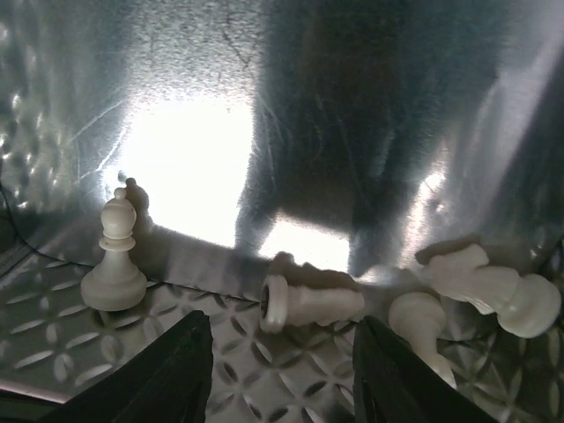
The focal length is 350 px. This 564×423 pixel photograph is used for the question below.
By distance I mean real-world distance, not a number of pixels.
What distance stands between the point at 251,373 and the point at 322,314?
0.117ft

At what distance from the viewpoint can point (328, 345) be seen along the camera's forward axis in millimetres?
142

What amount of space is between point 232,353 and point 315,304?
0.04 metres

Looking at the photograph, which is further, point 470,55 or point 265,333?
point 265,333

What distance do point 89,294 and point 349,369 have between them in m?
0.11

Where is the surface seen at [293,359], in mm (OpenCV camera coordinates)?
(5, 60, 138)

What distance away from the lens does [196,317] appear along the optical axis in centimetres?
8.3

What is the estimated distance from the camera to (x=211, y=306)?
5.83 inches

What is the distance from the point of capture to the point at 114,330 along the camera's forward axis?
0.14m

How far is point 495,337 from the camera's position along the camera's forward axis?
0.431 ft

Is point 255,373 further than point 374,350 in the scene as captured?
Yes

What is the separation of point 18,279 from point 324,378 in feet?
0.45

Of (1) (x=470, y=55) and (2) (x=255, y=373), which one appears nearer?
(1) (x=470, y=55)

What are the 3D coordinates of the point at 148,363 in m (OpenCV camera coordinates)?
(-0.024, 0.027, 0.061)

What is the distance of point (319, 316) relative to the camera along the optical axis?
0.13 m

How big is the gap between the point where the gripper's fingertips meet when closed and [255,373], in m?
0.05

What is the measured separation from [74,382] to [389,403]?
0.11m

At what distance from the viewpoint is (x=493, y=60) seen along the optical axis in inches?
3.32

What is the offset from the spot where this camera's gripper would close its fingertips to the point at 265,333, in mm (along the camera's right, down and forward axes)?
(-8, 19, 48)

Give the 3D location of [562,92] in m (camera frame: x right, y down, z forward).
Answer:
(0.071, -0.029, 0.086)

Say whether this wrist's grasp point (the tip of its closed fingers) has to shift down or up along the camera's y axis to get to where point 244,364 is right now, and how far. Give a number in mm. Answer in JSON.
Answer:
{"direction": "down", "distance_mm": 28}

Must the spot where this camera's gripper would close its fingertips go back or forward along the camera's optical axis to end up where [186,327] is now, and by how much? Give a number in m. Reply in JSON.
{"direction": "back", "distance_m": 0.018}

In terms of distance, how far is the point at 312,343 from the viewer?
5.58 inches

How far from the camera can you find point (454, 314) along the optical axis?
5.08 inches

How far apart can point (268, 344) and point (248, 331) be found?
0.40 inches
